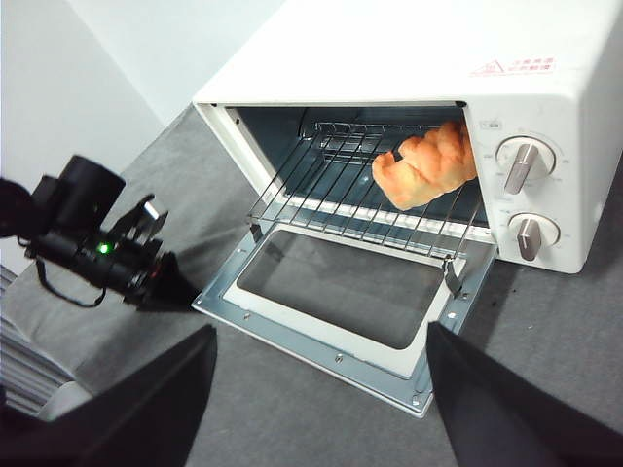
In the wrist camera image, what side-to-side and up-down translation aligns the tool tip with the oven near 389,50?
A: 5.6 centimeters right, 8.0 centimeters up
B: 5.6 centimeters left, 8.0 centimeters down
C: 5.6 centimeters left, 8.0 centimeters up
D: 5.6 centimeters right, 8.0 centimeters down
A
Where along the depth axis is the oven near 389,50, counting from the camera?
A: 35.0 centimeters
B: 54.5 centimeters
A
